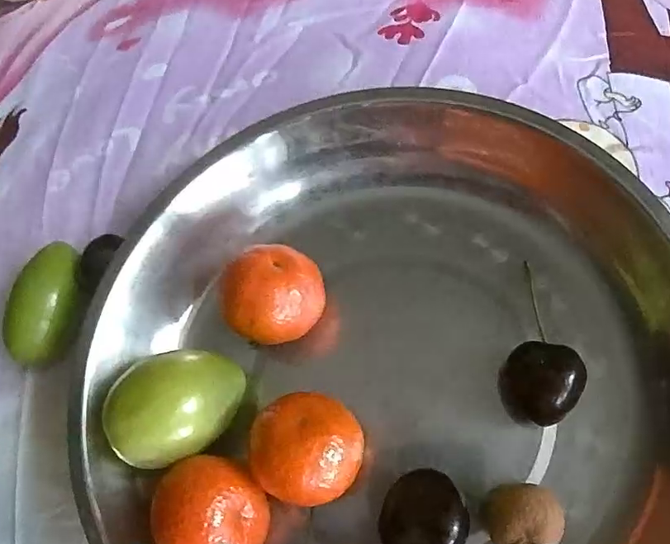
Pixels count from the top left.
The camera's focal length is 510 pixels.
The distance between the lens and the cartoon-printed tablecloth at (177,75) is 10.3 in.
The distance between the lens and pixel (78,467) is 6.0 in.
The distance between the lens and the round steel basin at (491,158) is 7.5 in.
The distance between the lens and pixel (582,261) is 7.1 in.
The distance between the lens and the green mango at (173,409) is 6.0 in.
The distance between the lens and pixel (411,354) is 7.1 in.
